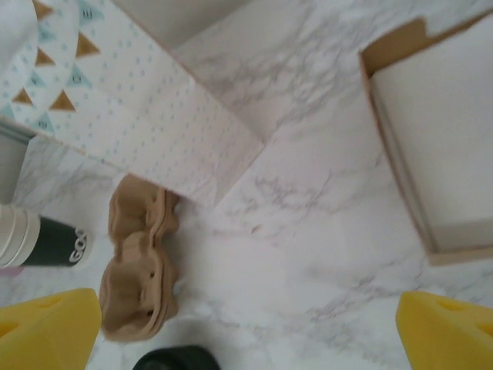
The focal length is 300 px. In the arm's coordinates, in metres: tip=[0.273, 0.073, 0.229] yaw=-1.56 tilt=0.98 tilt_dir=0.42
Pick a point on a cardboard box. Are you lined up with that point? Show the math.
Cardboard box: at (404, 42)
Spot straight below the gripper: (376, 320)
Gap right in the image ≈ 0.075 m
Gap up in the image ≈ 0.246 m
Image right, in the arm's axes = (cos(yaw), sin(yaw)) = (cos(-1.56), sin(-1.56)) = (0.011, -1.000)
Image up, in the arm's axes = (-sin(yaw), cos(yaw)) = (1.000, 0.011)
Move = gap right * image right + gap up * image up = 0.075 * (0.011, -1.000) + 0.246 * (1.000, 0.011) = (0.247, -0.072) m
Goal = tip + move = (0.273, 0.073) + (0.247, -0.072) = (0.520, 0.001) m
Distance to move = sqrt(0.247^2 + (-0.072)^2) = 0.257 m
Lined up (within 0.02 m)? 0.257 >= 0.02, so no
